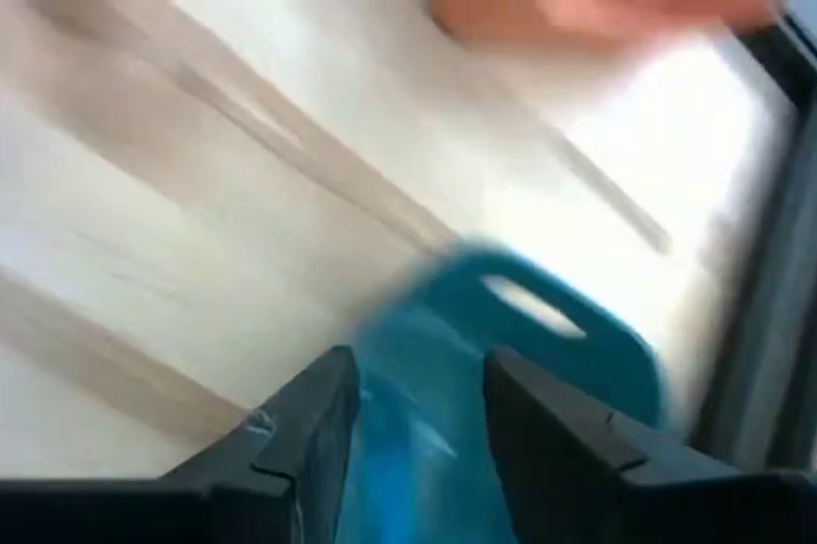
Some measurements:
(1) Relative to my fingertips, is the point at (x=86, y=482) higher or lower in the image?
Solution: lower
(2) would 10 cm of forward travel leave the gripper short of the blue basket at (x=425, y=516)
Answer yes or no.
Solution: no
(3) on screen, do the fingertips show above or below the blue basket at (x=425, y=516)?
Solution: above
